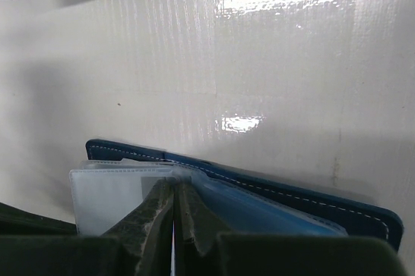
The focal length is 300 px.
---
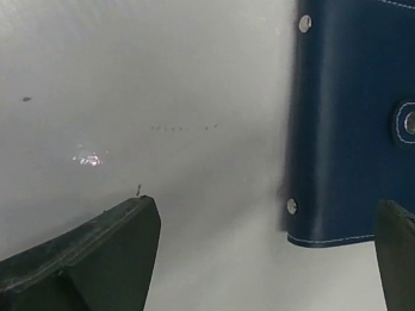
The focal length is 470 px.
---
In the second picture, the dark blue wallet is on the right.
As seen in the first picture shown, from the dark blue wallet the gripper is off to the left.
